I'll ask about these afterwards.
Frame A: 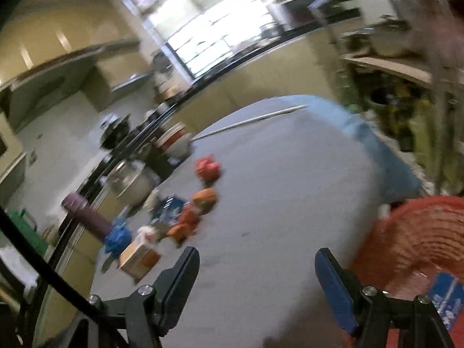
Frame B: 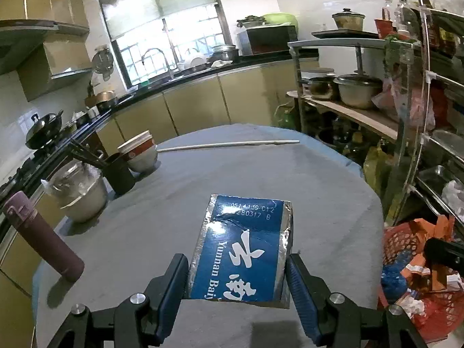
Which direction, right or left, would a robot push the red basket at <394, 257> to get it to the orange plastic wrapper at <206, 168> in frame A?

left

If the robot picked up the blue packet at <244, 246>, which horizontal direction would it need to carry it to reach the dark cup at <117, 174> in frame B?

left

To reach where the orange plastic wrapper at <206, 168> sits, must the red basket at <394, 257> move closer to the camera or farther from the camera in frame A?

farther

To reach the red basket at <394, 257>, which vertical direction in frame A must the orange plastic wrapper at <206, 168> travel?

down

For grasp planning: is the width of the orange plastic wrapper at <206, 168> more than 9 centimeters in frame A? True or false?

false

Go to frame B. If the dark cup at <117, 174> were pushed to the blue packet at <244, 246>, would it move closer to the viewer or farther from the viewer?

closer

